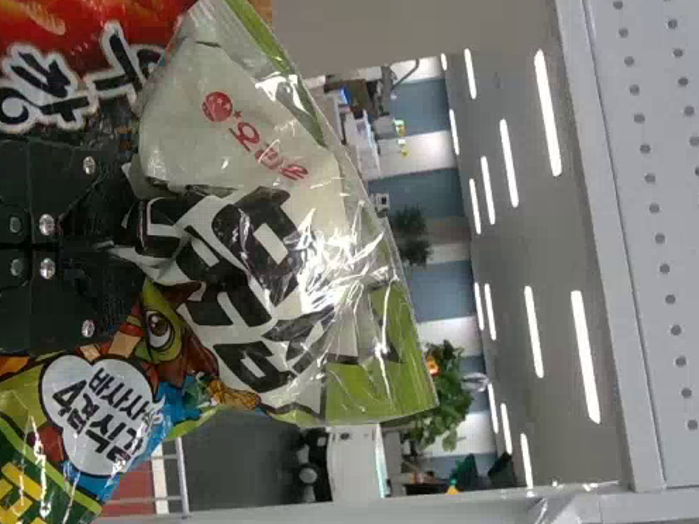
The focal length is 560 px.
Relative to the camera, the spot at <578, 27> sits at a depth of 11.8in.
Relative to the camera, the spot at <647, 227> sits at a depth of 11.5in.
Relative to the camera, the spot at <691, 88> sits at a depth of 11.5in.
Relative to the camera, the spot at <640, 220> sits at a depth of 11.5in.
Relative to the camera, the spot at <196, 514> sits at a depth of 12.7in.
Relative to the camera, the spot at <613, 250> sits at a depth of 11.5in.
